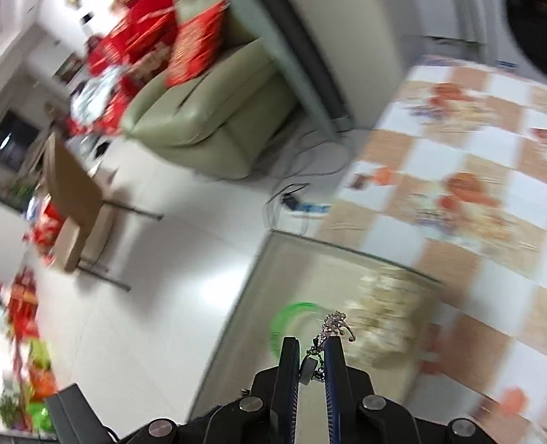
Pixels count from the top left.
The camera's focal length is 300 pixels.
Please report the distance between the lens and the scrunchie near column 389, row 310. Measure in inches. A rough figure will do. ~10 in
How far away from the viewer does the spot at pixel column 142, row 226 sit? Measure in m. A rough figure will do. ~1.71 m
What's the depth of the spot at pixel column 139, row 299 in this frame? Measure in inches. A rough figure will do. ~56 in
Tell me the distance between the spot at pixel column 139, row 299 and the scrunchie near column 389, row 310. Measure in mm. ~1471 mm
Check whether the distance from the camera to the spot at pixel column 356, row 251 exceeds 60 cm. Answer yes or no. no
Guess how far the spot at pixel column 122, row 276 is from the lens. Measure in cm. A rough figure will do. ~161 cm
